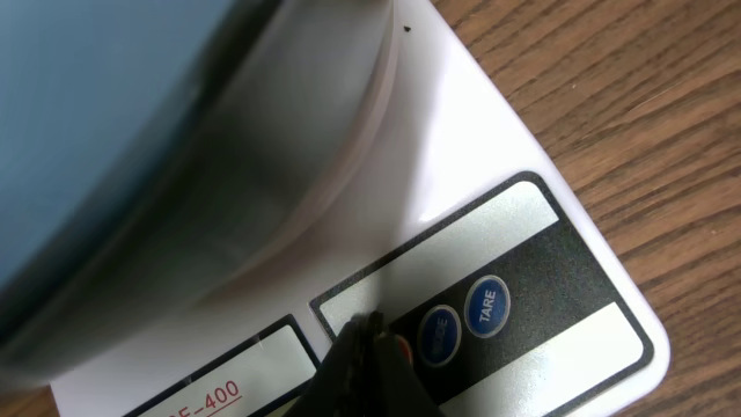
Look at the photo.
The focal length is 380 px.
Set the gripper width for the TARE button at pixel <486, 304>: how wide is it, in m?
0.011 meters.
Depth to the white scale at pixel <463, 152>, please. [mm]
99 millimeters.
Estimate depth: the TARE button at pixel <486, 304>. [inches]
3.7 inches.
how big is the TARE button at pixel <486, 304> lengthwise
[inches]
0.6 inches.
